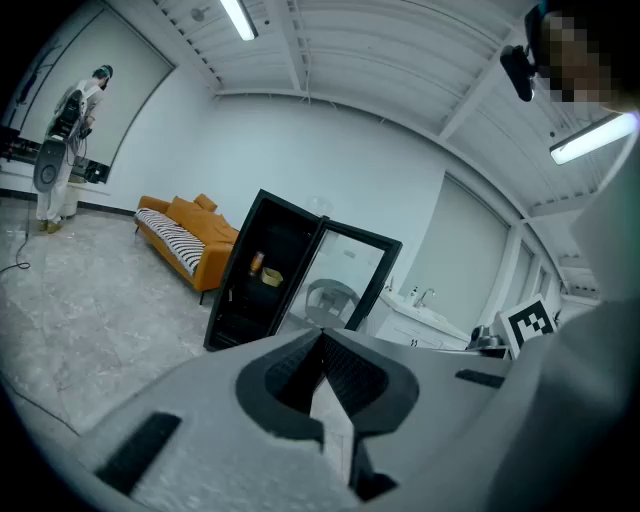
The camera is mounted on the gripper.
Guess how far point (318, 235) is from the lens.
I'd say 0.69 m.
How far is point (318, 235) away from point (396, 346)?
roughly 0.63 m
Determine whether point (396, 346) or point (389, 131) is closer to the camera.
Looks like point (396, 346).
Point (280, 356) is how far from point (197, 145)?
Roughly 3.23 m.
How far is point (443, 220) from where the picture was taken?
I'd say 1.40 m.
